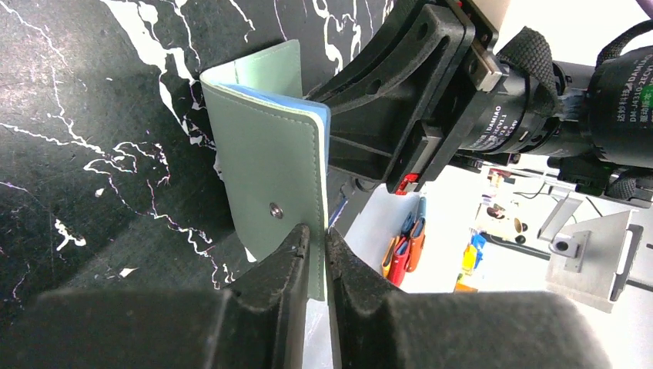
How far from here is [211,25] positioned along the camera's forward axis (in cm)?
15.7

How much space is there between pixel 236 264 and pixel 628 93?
232mm

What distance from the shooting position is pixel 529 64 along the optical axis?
0.566 ft

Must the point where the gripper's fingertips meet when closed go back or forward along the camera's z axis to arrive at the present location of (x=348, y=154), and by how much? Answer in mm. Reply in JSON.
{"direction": "forward", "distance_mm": 60}

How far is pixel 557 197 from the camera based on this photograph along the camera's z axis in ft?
2.328

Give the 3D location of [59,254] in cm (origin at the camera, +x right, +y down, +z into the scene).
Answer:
(-9.9, 2.5, 12.5)

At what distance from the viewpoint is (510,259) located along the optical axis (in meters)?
2.720

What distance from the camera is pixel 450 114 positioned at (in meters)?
0.168

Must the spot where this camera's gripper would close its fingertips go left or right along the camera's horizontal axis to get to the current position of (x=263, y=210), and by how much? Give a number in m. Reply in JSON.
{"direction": "left", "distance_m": 0.026}

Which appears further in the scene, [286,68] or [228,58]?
[286,68]

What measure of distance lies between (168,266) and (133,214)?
0.130 feet

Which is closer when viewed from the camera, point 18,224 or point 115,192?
point 18,224

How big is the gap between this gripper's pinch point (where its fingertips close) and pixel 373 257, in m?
0.474

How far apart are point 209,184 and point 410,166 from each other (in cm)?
11.3

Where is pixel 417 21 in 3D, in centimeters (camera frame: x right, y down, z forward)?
(4.4, -7.5, 14.9)

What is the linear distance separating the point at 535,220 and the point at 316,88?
304.5cm

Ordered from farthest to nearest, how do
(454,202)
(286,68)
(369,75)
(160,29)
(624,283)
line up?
(454,202), (624,283), (286,68), (369,75), (160,29)

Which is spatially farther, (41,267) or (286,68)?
(286,68)

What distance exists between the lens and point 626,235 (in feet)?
1.960

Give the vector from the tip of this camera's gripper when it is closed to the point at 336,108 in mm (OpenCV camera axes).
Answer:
(11, -60, 27)

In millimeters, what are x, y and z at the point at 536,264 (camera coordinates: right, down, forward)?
(1757, 628, 2684)

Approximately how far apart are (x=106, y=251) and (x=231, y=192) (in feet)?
0.218

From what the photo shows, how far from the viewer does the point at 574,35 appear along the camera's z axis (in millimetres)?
517

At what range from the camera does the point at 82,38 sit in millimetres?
113

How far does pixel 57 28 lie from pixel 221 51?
73 mm

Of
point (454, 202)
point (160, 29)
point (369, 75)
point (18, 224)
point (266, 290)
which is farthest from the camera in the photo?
point (454, 202)

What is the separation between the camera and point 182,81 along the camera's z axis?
15.2 centimetres
